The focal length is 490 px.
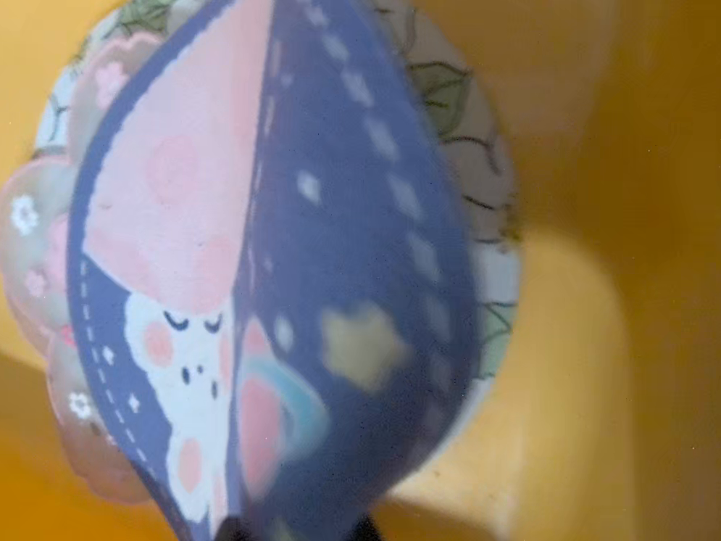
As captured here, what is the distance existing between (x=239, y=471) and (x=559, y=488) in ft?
0.327

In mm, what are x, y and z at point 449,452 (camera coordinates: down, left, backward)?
(51, -26, -156)

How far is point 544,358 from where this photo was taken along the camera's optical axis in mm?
145

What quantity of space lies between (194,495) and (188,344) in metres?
0.045

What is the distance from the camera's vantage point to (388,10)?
0.138 metres

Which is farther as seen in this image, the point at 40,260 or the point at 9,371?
the point at 9,371

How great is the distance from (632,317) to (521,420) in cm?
3.9

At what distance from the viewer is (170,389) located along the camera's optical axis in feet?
0.511

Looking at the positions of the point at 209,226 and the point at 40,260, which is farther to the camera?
the point at 40,260

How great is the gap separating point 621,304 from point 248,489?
104 mm

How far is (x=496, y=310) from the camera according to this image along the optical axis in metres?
0.142

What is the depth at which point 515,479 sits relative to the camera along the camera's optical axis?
15.2 cm

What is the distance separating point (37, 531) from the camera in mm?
184

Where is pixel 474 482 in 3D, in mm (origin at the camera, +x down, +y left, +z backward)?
(59, -33, -155)

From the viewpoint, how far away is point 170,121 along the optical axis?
142 millimetres

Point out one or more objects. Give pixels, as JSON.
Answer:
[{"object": "creased purple coaster", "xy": [272, 254]}]

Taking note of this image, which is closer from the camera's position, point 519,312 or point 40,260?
point 519,312

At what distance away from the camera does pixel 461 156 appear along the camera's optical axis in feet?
0.457
